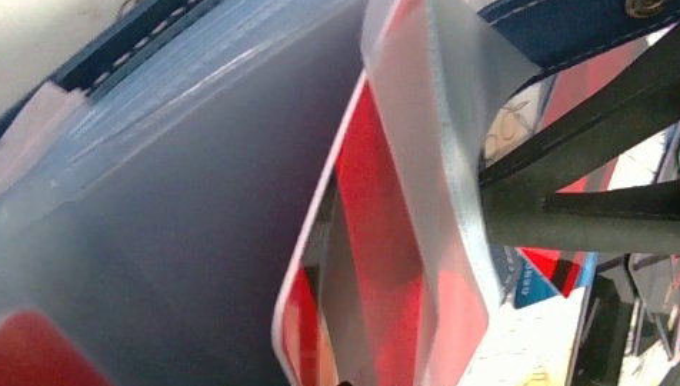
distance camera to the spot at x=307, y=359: 8.3 cm
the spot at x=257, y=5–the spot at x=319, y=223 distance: 2.9 cm
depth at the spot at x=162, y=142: 6.9 cm
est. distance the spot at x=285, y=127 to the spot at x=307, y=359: 3.1 cm
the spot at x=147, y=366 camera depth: 7.3 cm
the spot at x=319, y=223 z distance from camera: 8.2 cm
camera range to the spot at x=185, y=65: 7.0 cm
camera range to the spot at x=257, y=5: 7.5 cm
